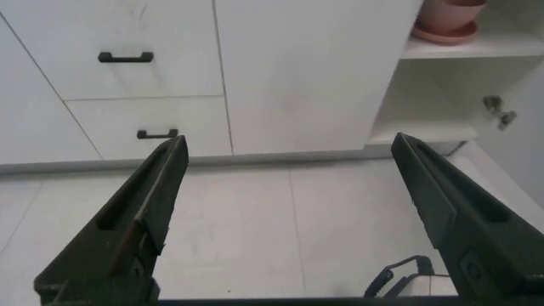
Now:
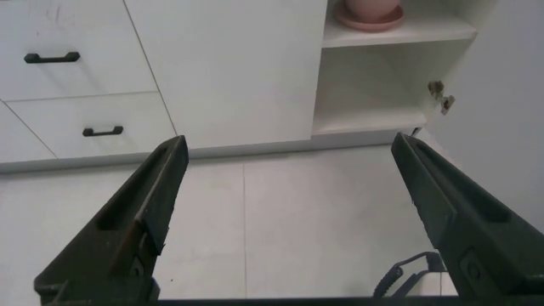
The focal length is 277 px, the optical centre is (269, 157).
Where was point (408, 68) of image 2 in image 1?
[458, 80]
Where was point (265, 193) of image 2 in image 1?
[315, 202]
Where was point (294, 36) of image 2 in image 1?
[374, 47]
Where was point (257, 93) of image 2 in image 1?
[322, 101]
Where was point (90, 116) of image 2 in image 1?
[148, 118]
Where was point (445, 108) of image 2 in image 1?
[504, 123]
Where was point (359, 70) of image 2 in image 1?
[404, 80]
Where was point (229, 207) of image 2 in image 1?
[280, 216]
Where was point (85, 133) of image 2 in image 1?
[139, 136]
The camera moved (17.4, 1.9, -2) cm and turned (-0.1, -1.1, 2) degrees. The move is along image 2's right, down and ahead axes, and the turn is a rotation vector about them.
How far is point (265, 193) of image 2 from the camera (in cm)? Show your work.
In image 1: (315, 202)
Lens distortion: small
Without the rotation = (315, 202) rotated by (0.1, 1.1, -2) degrees = (322, 200)
Disparity in x = 322 - 265 = 57 px
Pixels from centre = 322 - 269 = 53 px
Depth = (focal length * move right - pixels from centre * move ahead) / disparity = (277 * 17.4 - 53 * (-2)) / 57 = (4819.8 - (-106)) / 57 = 4925.8 / 57 = 86.4 cm
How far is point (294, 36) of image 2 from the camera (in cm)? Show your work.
In image 1: (374, 47)
Lens distortion: small
Without the rotation = (374, 47) rotated by (0.1, 1.1, -2) degrees = (376, 42)
Disparity in x = 376 - 294 = 82 px
Pixels from centre = 376 - 269 = 107 px
Depth = (focal length * move right - pixels from centre * move ahead) / disparity = (277 * 17.4 - 107 * (-2)) / 82 = (4819.8 - (-214)) / 82 = 5033.8 / 82 = 61.4 cm
